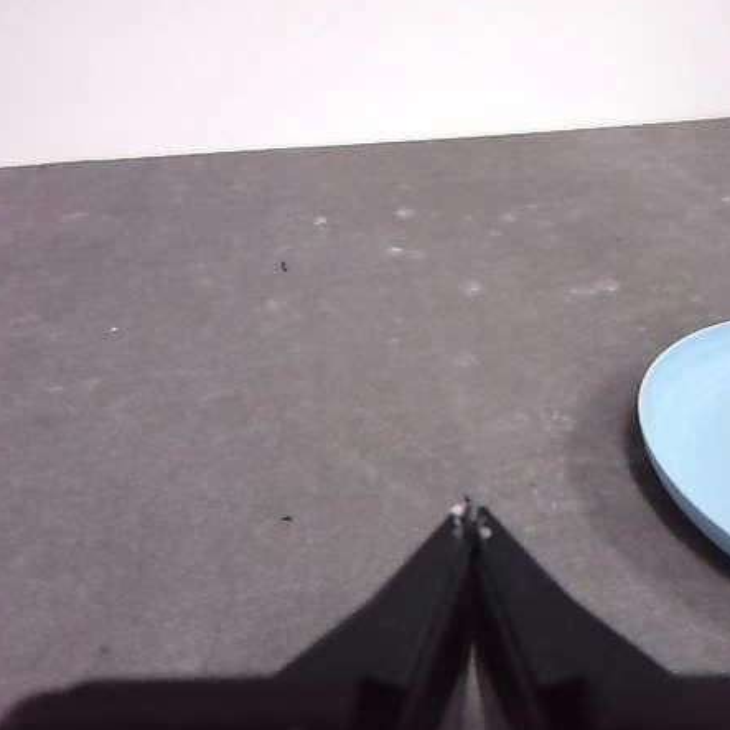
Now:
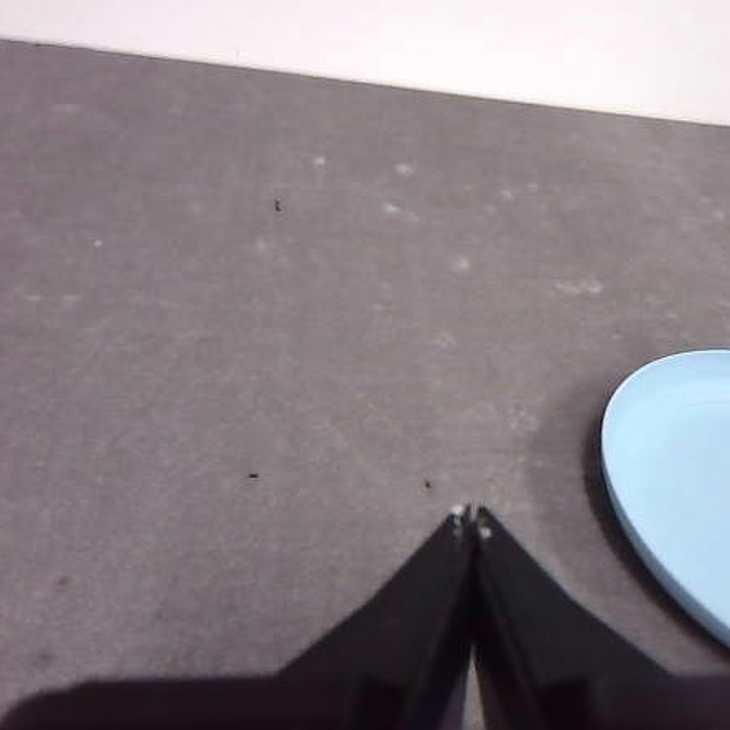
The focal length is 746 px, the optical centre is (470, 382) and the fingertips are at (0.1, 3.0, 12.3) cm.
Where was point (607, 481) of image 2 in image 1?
[655, 466]
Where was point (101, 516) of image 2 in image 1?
[138, 581]
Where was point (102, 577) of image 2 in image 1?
[144, 640]
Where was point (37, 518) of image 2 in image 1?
[74, 592]
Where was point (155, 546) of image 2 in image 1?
[194, 601]
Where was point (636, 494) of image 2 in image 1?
[686, 472]
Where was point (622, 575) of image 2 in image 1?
[688, 557]
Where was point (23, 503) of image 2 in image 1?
[59, 580]
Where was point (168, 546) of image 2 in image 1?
[208, 599]
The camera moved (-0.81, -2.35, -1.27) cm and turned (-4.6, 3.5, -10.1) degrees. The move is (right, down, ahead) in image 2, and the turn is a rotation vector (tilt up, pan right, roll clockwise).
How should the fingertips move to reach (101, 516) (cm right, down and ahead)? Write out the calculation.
Match in image 1: (138, 581)
Lens distortion: small
With the camera's turn undone = (138, 581) rotated by (4.6, -3.5, 10.1) degrees = (62, 458)
Disparity in y = 458 − 516 = -58 px
Pixels from centre = 458 − 382 = 76 px
Depth = (focal length × move down − pixels from centre × move ahead) / disparity = (746 × (-2.35) − 76 × (-1.27)) / (-58) = (-1753.1 − (-96.52)) / (-58) = -1656.58 / (-58) = 28.6 cm
Right of the camera = (x − centre x) × depth / focal length = (101 − 470) × 28.6 / 746 = -14.1 cm
Down from the camera = (y − centre y) × depth / focal length = (516 − 382) × 28.6 / 746 = 5.1 cm
Offset = (right, down, depth) − fingertips = (-14.1, 5.1, 28.6) − (0.1, 3.0, 12.3) = (-14.2, 2.1, 16.3) cm
Would the fingertips close on that exact spot? no
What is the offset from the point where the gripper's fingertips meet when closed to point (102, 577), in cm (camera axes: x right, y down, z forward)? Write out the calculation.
Match in image 1: (144, 640)
Lens distortion: small
With the camera's turn undone = (144, 640) rotated by (4.6, -3.5, 10.1) degrees = (60, 517)
Disparity in y = 517 − 577 = -60 px
Pixels from centre = 517 − 382 = 135 px
Depth = (focal length × move down − pixels from centre × move ahead) / disparity = (746 × (-2.35) − 135 × (-1.27)) / (-60) = (-1753.1 − (-171.45)) / (-60) = -1581.65 / (-60) = 26.4 cm
Right of the camera = (x − centre x) × depth / focal length = (102 − 470) × 26.4 / 746 = -13.0 cm
Down from the camera = (y − centre y) × depth / focal length = (577 − 382) × 26.4 / 746 = 6.9 cm
Offset = (right, down, depth) − fingertips = (-13.0, 6.9, 26.4) − (0.1, 3.0, 12.3) = (-13.1, 3.9, 14.1) cm
Would the fingertips close on that exact spot? no
